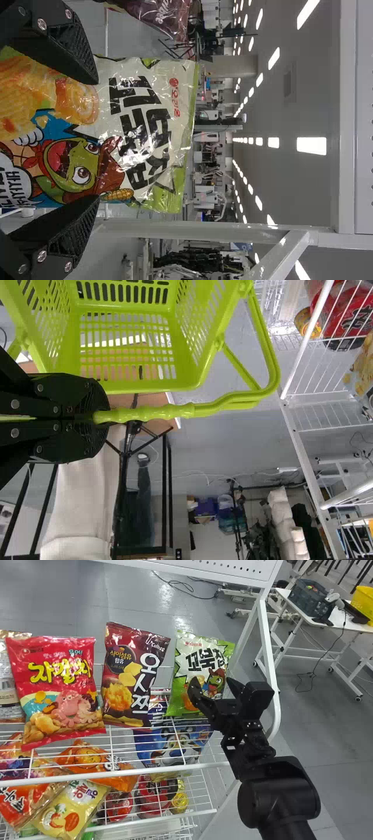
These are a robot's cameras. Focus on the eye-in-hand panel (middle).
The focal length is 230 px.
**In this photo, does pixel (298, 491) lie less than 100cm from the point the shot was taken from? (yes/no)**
No.

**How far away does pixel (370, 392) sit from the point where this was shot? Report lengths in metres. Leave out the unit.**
0.453

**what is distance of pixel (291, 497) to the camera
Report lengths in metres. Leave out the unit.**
3.153

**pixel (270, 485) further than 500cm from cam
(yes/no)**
No.

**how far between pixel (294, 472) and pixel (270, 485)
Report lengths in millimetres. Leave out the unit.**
497

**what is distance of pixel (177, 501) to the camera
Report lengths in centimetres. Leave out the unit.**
344.3

